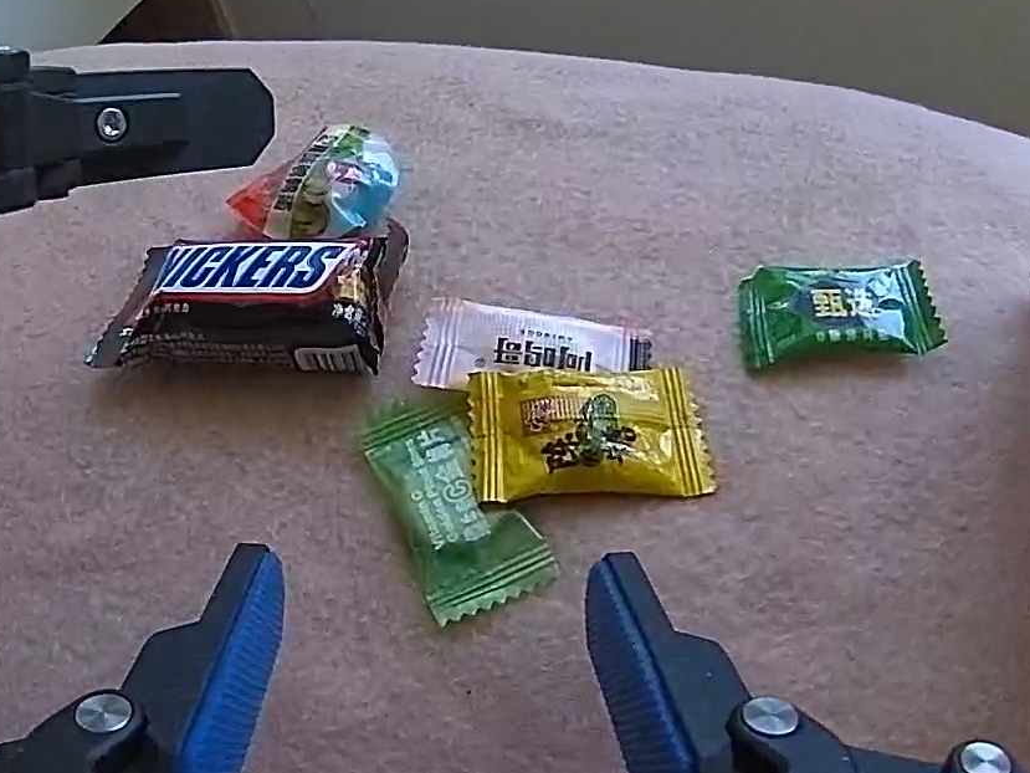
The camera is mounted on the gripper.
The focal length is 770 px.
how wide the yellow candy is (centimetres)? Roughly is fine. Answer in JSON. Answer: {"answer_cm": 2}
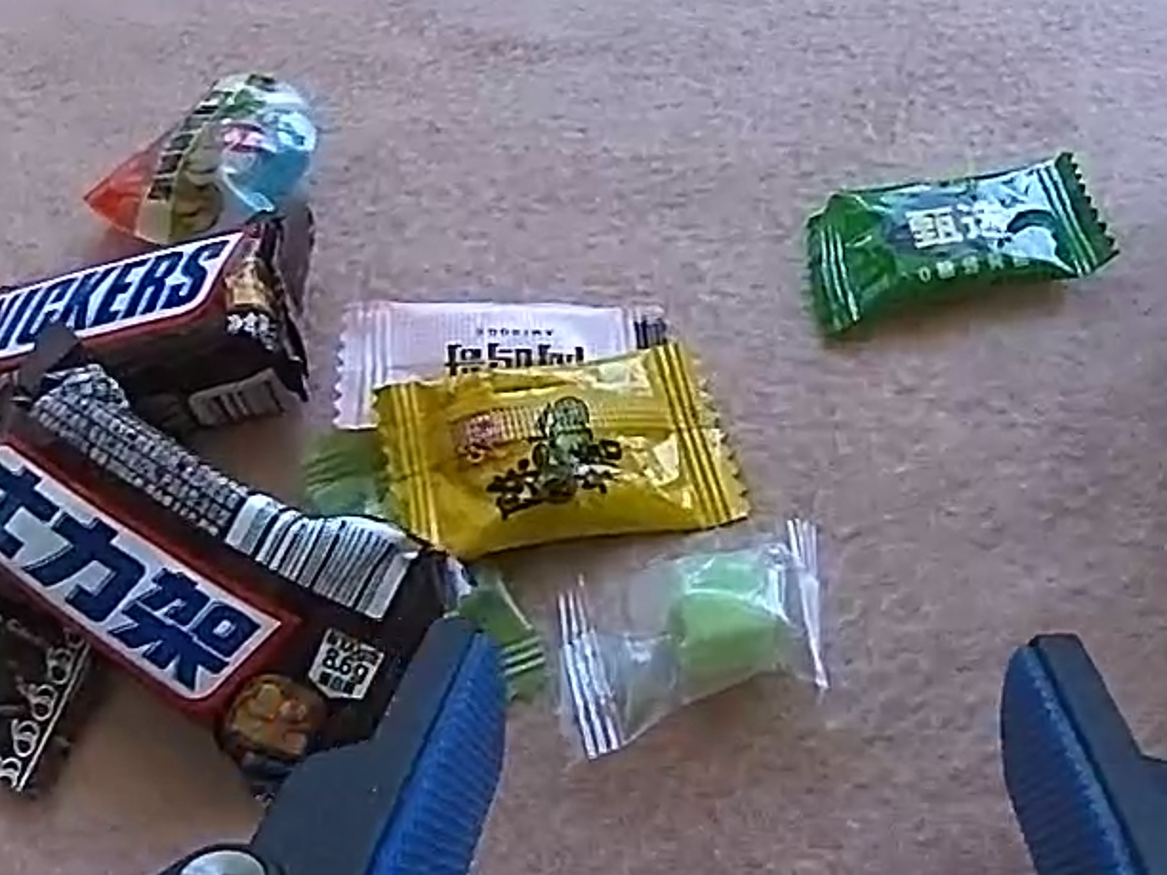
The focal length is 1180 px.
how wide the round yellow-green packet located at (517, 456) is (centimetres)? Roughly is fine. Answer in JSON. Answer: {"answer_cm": 2}
